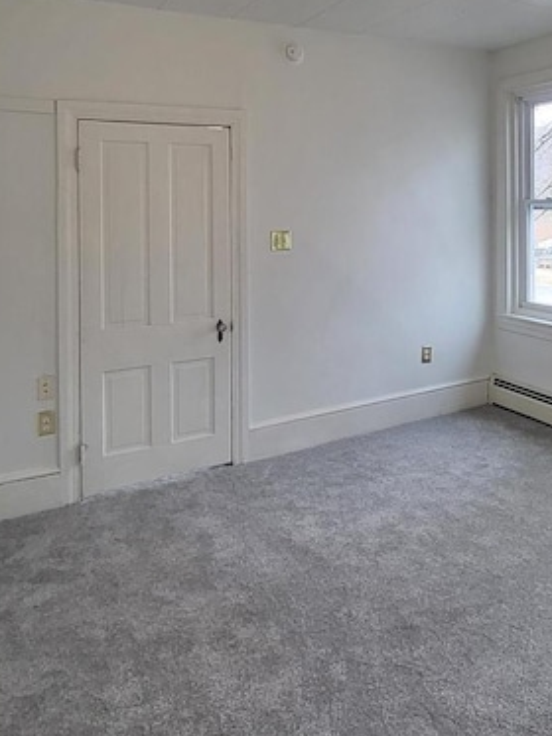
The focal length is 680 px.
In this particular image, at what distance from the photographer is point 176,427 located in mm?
4215

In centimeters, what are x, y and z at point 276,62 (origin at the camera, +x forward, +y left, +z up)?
(395, 0, 188)

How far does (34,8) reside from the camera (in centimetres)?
346

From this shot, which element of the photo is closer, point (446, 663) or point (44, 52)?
point (446, 663)

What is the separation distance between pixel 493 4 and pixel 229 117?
167 cm

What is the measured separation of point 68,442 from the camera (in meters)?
3.96

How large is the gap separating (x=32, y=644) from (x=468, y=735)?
155 cm

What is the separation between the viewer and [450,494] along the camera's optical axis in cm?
373

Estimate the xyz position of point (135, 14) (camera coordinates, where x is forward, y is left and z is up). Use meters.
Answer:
(3.63, 0.78, 1.96)

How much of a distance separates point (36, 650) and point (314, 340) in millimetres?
2234

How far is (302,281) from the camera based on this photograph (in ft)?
14.3

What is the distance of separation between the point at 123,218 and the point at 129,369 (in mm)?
831

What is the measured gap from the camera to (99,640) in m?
2.85

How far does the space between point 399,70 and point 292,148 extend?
0.98m

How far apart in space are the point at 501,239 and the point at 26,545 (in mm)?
3420

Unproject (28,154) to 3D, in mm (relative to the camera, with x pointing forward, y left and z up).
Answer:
(3606, 1232, 1122)

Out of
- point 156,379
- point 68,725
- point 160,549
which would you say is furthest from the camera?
point 156,379

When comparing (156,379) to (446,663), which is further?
(156,379)

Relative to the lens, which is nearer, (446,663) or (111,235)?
(446,663)

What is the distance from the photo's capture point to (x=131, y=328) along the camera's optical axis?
3.99 meters

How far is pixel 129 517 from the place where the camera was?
3820mm

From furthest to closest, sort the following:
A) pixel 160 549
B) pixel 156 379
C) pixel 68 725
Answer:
pixel 156 379
pixel 160 549
pixel 68 725

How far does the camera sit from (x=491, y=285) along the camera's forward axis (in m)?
4.95
